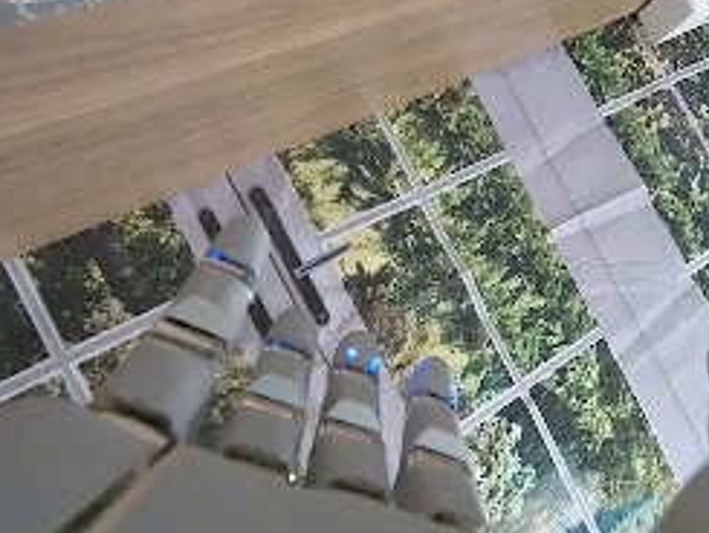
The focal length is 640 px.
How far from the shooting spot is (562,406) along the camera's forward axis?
23.67 inches

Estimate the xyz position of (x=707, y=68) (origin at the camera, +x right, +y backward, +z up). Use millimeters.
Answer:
(453, -793, 232)

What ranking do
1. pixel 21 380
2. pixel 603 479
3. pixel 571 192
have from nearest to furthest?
pixel 21 380
pixel 603 479
pixel 571 192

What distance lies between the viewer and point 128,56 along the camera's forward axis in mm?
357

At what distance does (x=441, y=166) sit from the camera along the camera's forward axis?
2.104 ft

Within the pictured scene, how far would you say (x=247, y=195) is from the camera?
1.883 feet

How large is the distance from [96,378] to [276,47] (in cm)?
25.9

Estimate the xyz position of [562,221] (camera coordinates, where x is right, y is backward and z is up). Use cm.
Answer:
(22.5, -66.6, 4.3)

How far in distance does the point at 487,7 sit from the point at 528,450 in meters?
0.360

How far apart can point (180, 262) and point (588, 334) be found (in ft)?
1.295

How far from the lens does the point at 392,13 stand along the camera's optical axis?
0.461 meters

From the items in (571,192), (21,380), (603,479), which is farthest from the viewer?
(571,192)

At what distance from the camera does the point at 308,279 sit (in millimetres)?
565

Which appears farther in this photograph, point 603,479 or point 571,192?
point 571,192

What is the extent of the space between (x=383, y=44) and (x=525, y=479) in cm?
36.7

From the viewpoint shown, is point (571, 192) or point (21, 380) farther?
point (571, 192)

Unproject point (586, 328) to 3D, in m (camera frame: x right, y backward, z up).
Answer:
(0.242, -0.635, -0.060)

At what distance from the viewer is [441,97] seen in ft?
2.181

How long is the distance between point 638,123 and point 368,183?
0.354m

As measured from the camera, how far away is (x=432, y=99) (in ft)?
2.167

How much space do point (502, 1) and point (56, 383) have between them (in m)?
0.438

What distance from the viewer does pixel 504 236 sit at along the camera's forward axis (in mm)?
639
